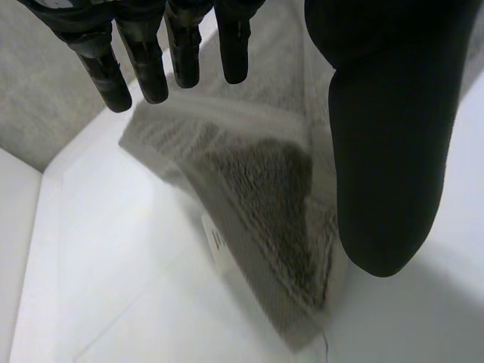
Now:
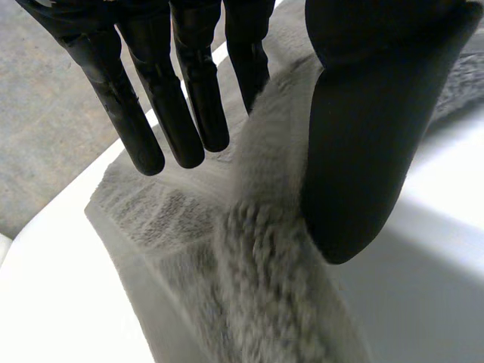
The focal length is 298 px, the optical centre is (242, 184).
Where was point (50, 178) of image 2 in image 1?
[71, 117]
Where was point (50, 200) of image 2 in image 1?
[71, 138]
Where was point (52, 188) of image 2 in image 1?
[73, 127]
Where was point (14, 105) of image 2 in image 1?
[36, 45]
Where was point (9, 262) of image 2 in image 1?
[46, 190]
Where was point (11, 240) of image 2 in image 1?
[41, 173]
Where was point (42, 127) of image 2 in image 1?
[62, 68]
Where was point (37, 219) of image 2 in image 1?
[62, 155]
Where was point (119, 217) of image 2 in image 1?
[159, 146]
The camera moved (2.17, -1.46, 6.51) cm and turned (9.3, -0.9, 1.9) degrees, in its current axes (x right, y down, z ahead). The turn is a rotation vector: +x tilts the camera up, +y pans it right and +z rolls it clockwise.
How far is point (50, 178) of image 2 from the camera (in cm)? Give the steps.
Same point in image 1: (71, 117)
Lens distortion: small
Without the rotation = (71, 117) rotated by (-9.3, 0.9, -1.9) degrees = (79, 172)
Parallax in x = 79 - 50 = 29 px
Pixels from centre = 79 - 242 = -163 px
Depth = (focal length × move right - pixels from centre × move ahead) / parallax = (298 × 2.17 - (-163) × 6.51) / 29 = (646.66 - (-1061.13)) / 29 = 1707.79 / 29 = 58.9 cm
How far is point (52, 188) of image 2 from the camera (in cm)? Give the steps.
Same point in image 1: (73, 127)
Lens distortion: small
Without the rotation = (73, 127) rotated by (-9.3, 0.9, -1.9) degrees = (81, 182)
Parallax in x = 81 - 52 = 29 px
Pixels from centre = 81 - 242 = -161 px
Depth = (focal length × move right - pixels from centre × move ahead) / parallax = (298 × 2.17 - (-161) × 6.51) / 29 = (646.66 - (-1048.11)) / 29 = 1694.77 / 29 = 58.4 cm
